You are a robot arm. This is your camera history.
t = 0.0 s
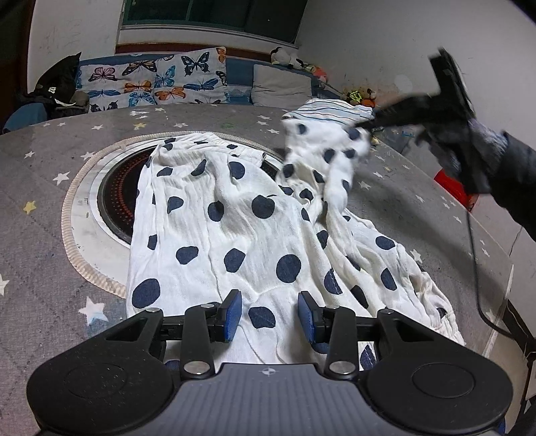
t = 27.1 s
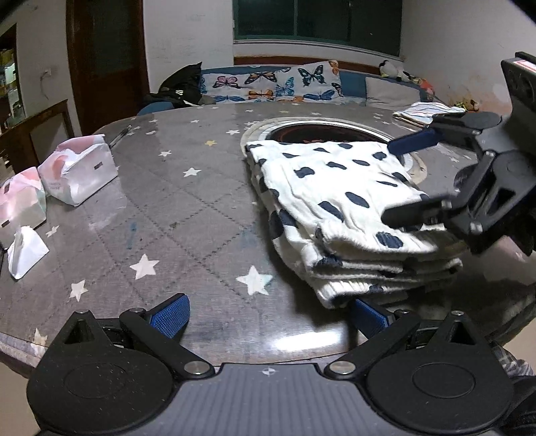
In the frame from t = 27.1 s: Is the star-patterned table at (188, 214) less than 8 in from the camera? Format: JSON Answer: {"answer": false}
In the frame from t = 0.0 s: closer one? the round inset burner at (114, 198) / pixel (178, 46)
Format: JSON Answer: {"answer": "round inset burner at (114, 198)"}
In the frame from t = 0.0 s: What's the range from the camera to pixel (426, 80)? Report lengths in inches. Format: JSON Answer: {"answer_in": 54.6}
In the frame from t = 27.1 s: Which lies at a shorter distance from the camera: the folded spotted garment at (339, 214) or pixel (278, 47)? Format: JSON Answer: {"answer": "folded spotted garment at (339, 214)"}
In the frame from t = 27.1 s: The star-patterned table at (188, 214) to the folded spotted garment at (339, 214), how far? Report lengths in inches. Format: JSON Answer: {"answer_in": 5.9}
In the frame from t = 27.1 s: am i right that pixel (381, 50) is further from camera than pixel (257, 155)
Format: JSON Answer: {"answer": true}
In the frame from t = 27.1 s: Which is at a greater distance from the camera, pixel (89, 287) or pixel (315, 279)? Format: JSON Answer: {"answer": "pixel (89, 287)"}
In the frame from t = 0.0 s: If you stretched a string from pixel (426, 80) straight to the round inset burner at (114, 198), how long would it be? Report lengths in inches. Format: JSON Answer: {"answer_in": 85.2}
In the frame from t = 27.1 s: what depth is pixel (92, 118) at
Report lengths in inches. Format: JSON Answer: {"answer_in": 75.4}
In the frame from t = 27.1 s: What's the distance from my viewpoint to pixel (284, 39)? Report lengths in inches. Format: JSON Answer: {"answer_in": 81.3}
